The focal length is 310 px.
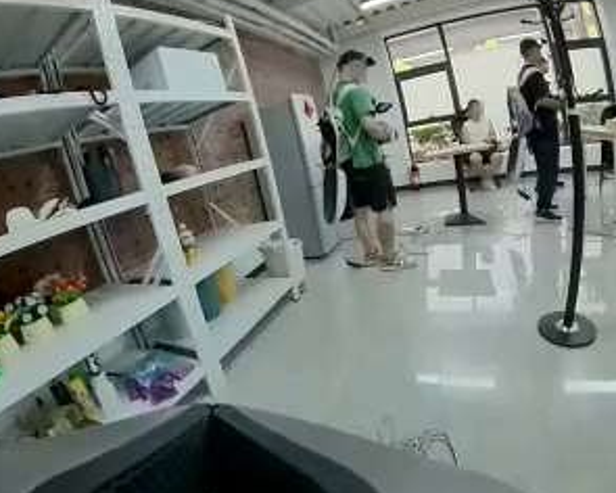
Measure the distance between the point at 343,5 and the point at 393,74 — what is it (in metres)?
1.364

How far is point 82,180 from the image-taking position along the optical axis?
4.218 ft

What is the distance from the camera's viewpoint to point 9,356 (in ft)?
2.347

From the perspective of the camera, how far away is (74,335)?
84.3 cm

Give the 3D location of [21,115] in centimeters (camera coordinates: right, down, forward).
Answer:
(-83.5, -42.8, 66.9)

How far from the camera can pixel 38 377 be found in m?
0.646

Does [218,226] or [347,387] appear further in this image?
[218,226]

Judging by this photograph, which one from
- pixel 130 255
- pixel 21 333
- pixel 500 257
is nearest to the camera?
pixel 21 333

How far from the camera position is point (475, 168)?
4.202 m

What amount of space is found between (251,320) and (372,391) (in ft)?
2.398

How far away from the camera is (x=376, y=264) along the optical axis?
2.538 meters

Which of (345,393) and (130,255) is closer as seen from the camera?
(345,393)

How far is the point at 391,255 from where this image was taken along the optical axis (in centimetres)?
248.0

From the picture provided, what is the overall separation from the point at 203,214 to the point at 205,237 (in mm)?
320

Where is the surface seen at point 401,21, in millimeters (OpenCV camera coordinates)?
(1523, -3255, 4257)

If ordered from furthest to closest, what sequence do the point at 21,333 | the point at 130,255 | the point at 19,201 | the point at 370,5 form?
the point at 370,5
the point at 130,255
the point at 19,201
the point at 21,333

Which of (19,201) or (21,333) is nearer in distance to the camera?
(21,333)

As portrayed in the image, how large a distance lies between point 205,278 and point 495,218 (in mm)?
2844

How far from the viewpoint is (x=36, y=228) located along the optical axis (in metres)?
0.679

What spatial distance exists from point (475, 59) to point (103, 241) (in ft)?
17.352

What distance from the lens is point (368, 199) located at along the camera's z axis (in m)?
2.344

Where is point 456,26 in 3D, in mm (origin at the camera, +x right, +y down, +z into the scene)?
(2313, -3171, 4180)

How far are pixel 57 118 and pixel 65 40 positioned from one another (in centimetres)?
53.2
